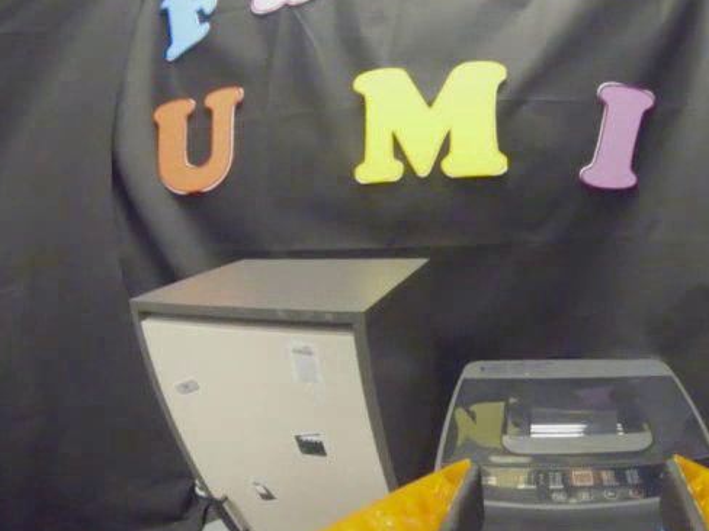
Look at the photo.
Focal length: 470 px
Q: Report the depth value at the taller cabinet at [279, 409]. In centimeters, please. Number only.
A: 63
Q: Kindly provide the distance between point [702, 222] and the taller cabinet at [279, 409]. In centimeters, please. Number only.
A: 101
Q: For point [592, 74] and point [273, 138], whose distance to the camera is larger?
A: point [273, 138]
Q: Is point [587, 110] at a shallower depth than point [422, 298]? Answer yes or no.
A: no
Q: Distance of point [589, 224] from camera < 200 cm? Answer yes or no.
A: yes
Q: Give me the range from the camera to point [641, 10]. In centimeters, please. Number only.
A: 84
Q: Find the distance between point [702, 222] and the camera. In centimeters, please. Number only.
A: 87
